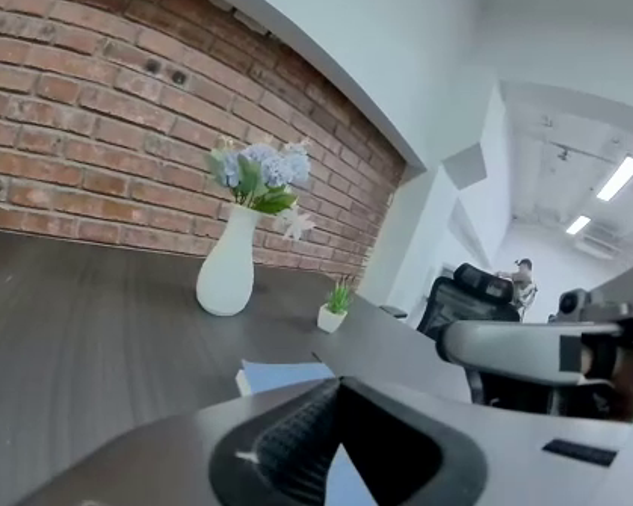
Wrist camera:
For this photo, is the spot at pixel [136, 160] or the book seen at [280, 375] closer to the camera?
The book seen at [280, 375]
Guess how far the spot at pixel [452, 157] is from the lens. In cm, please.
About 100.5 cm
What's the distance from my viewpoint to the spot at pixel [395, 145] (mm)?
About 970 mm
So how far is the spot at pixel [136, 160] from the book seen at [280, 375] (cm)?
About 57.3 cm
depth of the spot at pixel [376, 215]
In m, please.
About 1.159 m
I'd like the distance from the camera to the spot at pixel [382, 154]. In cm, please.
About 102.6 cm
